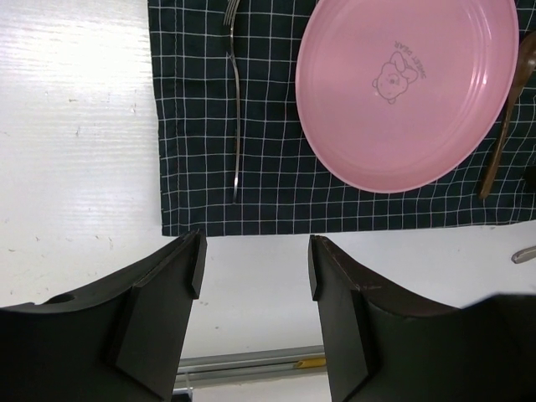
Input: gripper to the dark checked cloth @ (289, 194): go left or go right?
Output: right
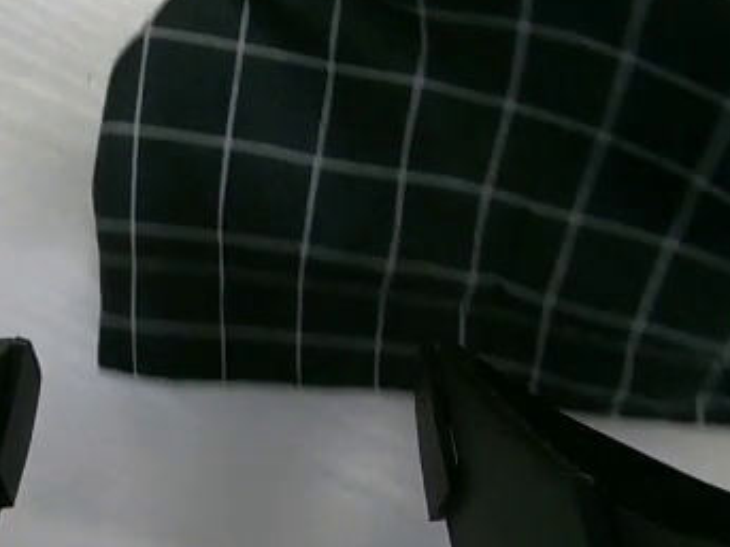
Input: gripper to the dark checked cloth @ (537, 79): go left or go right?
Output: right
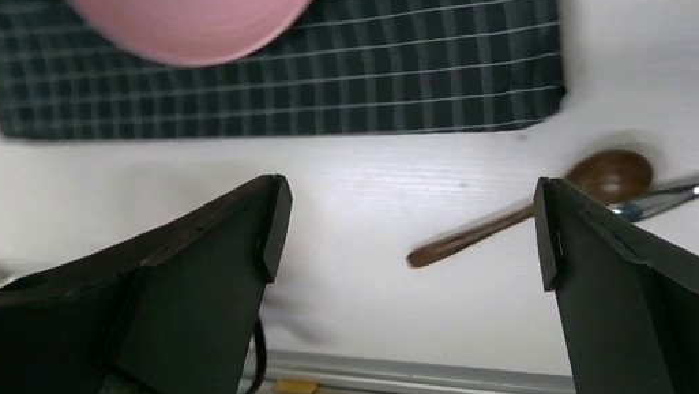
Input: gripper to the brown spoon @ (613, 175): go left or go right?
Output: right
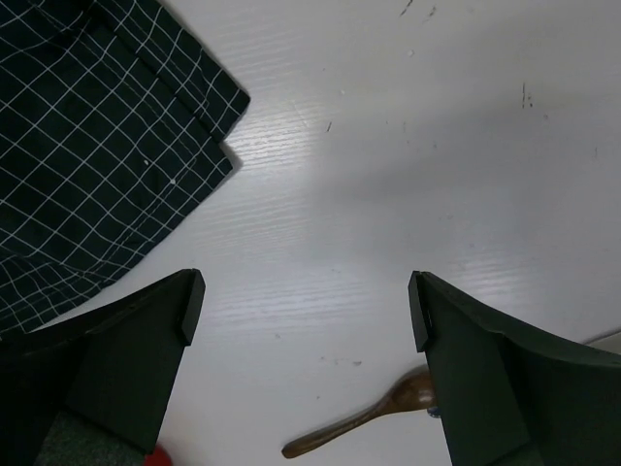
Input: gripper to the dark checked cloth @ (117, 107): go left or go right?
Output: left
